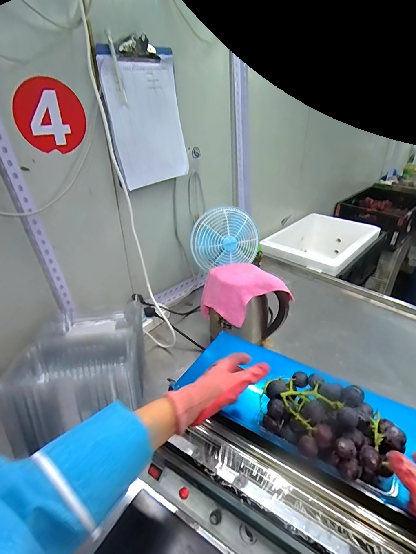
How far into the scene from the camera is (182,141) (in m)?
0.83

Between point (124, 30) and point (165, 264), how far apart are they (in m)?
0.61

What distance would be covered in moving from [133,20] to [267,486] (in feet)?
2.95

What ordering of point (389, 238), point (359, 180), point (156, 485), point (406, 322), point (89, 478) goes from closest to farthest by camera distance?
point (89, 478), point (156, 485), point (406, 322), point (389, 238), point (359, 180)

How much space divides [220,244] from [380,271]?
154.2 centimetres

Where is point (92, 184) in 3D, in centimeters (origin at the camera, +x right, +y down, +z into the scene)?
(-27.3, -21.9, 71.1)

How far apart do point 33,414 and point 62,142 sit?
0.53 metres

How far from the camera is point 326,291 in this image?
41.76 inches

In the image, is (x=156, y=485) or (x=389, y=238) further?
(x=389, y=238)

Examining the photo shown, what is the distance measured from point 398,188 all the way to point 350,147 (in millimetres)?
689

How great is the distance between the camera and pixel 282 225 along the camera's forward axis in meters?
1.48

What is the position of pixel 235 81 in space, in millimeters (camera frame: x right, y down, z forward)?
(84, -598, 920)

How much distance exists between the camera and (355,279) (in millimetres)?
1457

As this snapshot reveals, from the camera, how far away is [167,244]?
0.98 metres

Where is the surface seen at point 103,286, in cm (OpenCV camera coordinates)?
(-30.0, 2.9, 86.6)

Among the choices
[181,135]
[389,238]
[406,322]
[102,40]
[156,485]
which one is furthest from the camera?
[389,238]

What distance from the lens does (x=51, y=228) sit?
66.9 centimetres

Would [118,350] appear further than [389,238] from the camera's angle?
No

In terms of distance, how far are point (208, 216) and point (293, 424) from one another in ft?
1.96

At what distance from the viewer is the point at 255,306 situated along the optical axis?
741 millimetres

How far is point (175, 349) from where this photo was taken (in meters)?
0.82

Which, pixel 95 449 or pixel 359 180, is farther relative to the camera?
pixel 359 180

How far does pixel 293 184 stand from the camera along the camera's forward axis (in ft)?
4.71
